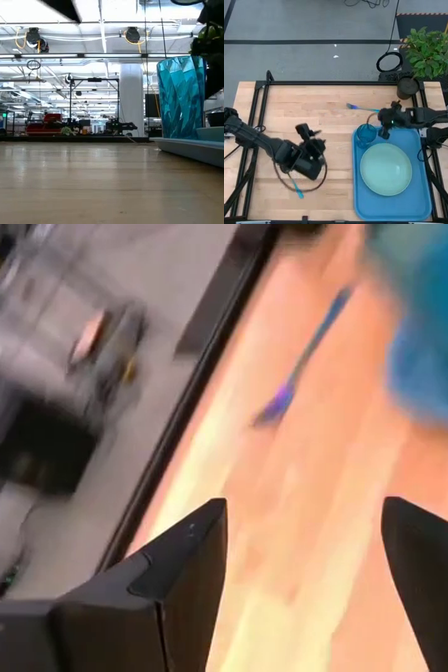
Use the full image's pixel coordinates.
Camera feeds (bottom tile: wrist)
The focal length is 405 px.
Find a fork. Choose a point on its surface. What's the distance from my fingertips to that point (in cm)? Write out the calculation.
Where the fingertips would meet: pixel (305, 523), depth ≈ 11.0 cm
Fork: pixel (303, 355), depth ≈ 47.5 cm
Ahead = object depth - fingertip depth = 47.5 - 11.0 = 36.5 cm
Right of the fingertips ≈ 3.1 cm
Down from the fingertips ≈ -13.3 cm
Straight-line distance = sqrt(ahead^2 + right^2 + down^2) = sqrt(36.5^2 + 3.1^2 + (-13.3)^2) = 39.0 cm
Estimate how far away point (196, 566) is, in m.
0.07
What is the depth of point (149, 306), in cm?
291.3
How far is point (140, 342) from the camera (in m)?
2.77
